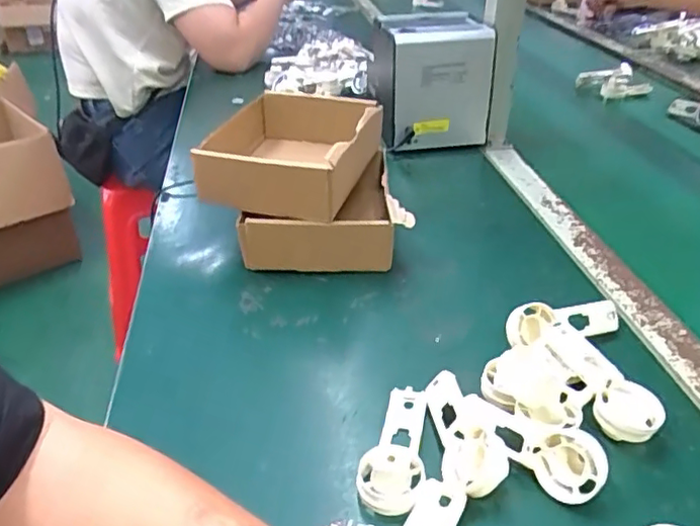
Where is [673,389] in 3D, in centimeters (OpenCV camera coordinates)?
(22.8, 9.0, 43.7)

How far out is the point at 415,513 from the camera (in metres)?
0.350

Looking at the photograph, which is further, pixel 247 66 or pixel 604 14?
pixel 604 14

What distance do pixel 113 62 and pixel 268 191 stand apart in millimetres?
783

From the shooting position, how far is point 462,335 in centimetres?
48.8

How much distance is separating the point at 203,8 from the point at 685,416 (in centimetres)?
96.7

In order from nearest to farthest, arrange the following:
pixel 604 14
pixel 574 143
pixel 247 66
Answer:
pixel 574 143 < pixel 247 66 < pixel 604 14

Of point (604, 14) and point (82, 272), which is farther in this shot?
point (82, 272)

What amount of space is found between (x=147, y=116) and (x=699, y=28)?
1154 mm

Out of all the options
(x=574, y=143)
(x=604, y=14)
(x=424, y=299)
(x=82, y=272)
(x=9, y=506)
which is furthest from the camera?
(x=82, y=272)

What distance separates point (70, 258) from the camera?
74.03 inches

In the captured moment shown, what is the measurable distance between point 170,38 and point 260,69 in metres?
0.206

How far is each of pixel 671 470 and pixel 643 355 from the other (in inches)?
4.24

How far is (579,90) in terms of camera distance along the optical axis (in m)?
1.148

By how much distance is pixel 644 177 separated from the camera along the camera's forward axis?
87.9 centimetres

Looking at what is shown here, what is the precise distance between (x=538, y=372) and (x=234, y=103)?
0.713m

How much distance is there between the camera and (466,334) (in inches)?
19.17

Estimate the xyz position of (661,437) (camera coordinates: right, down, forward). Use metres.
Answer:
(0.198, 0.111, 0.393)

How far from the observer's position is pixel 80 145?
1308 mm

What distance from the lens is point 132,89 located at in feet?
3.867

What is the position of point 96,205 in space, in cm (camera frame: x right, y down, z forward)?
(-72.3, -16.3, 176.5)

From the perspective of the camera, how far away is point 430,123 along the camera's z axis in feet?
2.528

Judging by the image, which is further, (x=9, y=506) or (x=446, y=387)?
(x=446, y=387)
